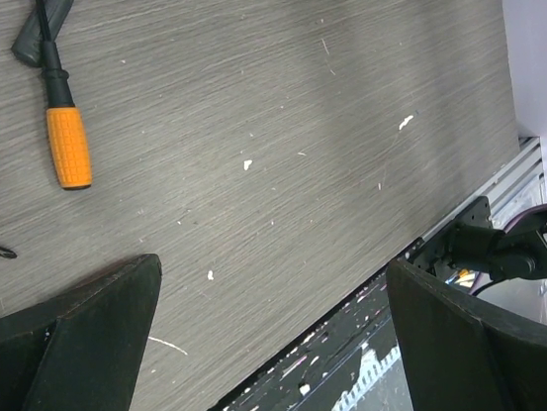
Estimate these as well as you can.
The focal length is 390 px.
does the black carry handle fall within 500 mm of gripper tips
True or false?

true

